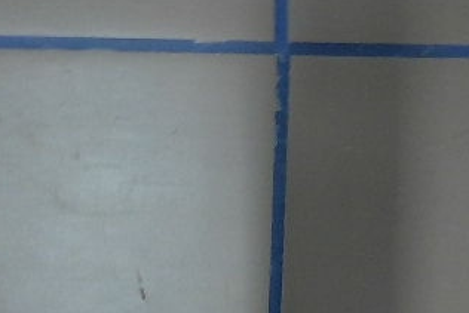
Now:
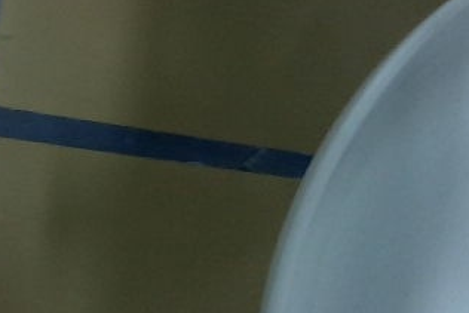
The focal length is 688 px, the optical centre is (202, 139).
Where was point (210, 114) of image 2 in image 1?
[397, 31]
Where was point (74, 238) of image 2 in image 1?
[336, 98]
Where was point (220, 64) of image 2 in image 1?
[399, 4]
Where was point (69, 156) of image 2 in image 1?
[329, 60]
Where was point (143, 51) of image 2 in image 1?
[358, 5]
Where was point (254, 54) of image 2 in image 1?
out of view
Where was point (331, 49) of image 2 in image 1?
out of view
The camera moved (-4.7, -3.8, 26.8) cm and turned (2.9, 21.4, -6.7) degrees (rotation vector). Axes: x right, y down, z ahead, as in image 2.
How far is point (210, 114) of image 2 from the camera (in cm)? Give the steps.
Same point in image 1: (397, 31)
Lens distortion: small
With the camera's turn undone = (397, 31) rotated by (-2.9, -21.4, 6.7) degrees = (144, 78)
Parallax in x = 144 - 210 = -66 px
Pixels from centre = 144 - 202 = -58 px
Depth = (focal length × move right - pixels from centre × move ahead) / parallax = (688 × (-4.7) - (-58) × 26.8) / (-66) = (-3233.6 - (-1554.4)) / (-66) = -1679.2 / (-66) = 25.4 cm
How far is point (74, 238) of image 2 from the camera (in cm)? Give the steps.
Same point in image 1: (336, 98)
Lens distortion: small
With the camera's turn undone = (336, 98) rotated by (-2.9, -21.4, 6.7) degrees = (78, 134)
Parallax in y = 134 - 238 = -104 px
Pixels from centre = 134 - 139 = -5 px
Depth = (focal length × move down - pixels from centre × move ahead) / parallax = (688 × (-3.8) - (-5) × 26.8) / (-104) = (-2614.4 - (-134)) / (-104) = -2480.4 / (-104) = 23.9 cm
